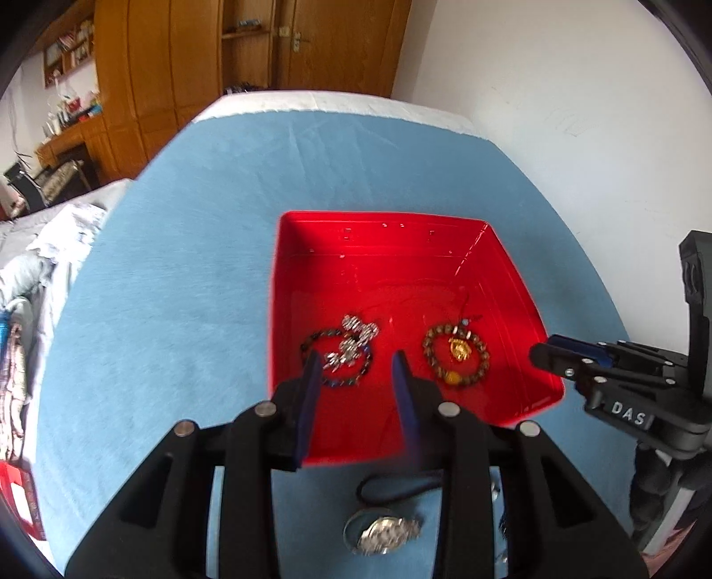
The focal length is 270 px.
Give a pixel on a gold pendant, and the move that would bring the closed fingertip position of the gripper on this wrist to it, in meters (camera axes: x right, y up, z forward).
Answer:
[456,354], offset (0.103, -0.028, 0.135)

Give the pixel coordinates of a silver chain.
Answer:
(345, 352)

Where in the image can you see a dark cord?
(401,488)

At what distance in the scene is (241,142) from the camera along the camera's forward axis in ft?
1.59

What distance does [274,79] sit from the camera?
1.66 metres

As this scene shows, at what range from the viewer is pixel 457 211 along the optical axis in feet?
1.40

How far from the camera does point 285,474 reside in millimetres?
183

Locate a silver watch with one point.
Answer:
(385,535)

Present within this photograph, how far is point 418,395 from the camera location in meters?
0.09

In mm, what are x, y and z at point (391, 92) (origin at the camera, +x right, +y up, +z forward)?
(316, 1838, 1988)

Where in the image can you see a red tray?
(285, 285)

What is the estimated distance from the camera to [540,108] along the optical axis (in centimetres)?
55.3

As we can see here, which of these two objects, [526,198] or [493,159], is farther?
[493,159]

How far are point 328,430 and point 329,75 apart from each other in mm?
2571

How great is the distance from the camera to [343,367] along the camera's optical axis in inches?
9.63

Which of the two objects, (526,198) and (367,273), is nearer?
(367,273)

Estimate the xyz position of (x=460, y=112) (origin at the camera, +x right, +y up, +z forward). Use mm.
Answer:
(483, 847, 1009)

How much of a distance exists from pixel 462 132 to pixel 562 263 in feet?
1.90

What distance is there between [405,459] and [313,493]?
0.08 meters

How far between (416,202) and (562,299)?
0.29 meters

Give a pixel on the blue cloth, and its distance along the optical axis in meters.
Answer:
[178, 267], 0.282 meters

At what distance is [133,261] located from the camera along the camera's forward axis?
278 millimetres

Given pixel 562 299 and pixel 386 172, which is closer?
pixel 562 299
